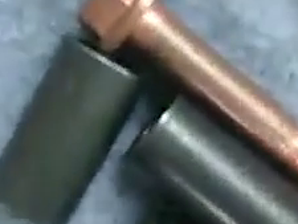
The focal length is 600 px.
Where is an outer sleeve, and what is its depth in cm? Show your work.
Position in the image: (61, 131)
Opposite edges: (19, 218), (106, 57)
Span in the image = sqrt((106 - 19)^2 + (218 - 57)^2) = 183 px
True span ≈ 3.4 cm
Distance = focal length * true span / span in the image = 600 * 3.4 / 183 = 11.1 cm
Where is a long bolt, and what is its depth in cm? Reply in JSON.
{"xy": [242, 98], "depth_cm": 11.1}
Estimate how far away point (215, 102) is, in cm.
11.1
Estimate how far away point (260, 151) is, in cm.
11.4
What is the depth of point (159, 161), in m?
0.109
